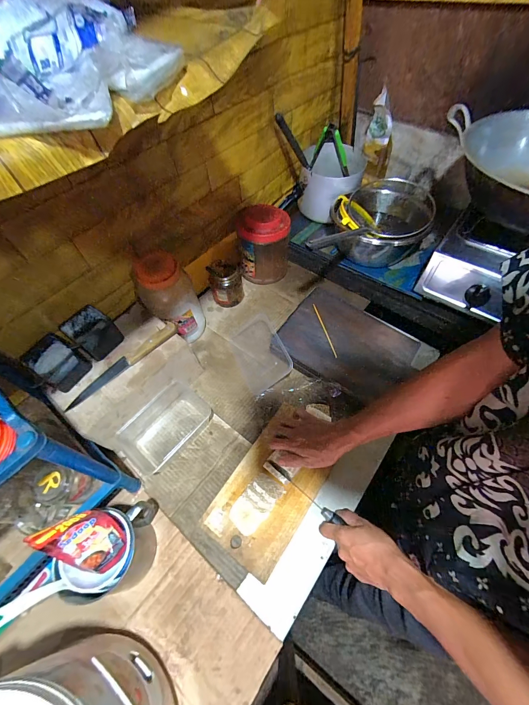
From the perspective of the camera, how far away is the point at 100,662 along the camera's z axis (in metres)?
0.370

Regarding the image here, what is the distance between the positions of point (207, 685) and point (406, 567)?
13.66 inches

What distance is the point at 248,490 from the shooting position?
21.30 inches

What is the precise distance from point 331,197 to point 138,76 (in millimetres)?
717

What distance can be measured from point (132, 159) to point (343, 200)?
0.511m

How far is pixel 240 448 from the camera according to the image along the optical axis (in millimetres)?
635

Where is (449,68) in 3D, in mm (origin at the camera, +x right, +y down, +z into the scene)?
(465, -712, 743)

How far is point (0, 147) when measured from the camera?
8.53 inches

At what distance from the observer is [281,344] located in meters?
0.693

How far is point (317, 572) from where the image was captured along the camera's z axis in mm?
515

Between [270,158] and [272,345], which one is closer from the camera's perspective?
[272,345]

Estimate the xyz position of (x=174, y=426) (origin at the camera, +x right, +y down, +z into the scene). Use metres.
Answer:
(-0.201, 0.165, 0.668)

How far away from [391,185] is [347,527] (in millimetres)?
894

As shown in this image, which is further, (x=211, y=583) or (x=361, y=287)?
(x=361, y=287)

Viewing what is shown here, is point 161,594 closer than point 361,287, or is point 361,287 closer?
point 161,594

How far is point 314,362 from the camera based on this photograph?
0.675m

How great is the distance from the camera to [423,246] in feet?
2.744

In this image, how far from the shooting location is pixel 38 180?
232 mm

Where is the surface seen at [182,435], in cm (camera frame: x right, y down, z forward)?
(-18.0, 18.4, 66.2)

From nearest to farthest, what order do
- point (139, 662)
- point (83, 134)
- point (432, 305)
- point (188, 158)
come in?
point (83, 134)
point (139, 662)
point (188, 158)
point (432, 305)

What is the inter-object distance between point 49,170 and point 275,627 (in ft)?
2.176

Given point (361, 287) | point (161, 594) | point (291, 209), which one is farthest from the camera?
point (291, 209)

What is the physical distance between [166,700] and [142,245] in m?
0.767
